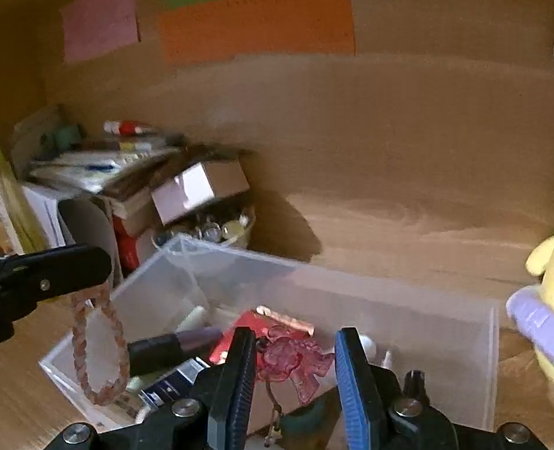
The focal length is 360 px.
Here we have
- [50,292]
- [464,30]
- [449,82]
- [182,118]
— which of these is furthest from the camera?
[182,118]

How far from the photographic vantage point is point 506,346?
248 millimetres

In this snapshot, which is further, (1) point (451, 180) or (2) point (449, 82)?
(1) point (451, 180)

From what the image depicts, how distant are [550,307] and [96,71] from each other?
0.532 meters

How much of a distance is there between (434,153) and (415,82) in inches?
2.58

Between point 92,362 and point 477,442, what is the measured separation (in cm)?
24.1

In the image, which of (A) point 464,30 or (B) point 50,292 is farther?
(A) point 464,30

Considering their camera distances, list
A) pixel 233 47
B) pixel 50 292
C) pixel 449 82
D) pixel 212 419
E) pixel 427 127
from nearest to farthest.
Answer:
pixel 212 419
pixel 50 292
pixel 449 82
pixel 427 127
pixel 233 47

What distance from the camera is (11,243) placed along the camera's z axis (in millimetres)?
339

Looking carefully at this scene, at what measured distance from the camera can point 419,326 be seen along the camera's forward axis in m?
0.234

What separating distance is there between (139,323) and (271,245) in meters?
0.189

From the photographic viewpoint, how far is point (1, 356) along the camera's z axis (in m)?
0.289

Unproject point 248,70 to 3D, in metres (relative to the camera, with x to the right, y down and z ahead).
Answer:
(-0.028, -0.149, 0.324)

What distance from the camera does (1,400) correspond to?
0.783 feet

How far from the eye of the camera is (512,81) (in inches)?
9.02

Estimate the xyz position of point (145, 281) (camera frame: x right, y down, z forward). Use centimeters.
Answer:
(-10.3, 4.3, 26.7)

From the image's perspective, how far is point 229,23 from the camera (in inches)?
12.04

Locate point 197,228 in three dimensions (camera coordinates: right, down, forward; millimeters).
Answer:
(-77, 3, 344)

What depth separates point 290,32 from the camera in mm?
290

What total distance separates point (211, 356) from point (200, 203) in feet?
0.465

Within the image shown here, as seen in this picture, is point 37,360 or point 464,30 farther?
point 37,360

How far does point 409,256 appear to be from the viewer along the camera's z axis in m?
0.349

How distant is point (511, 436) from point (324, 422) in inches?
6.78
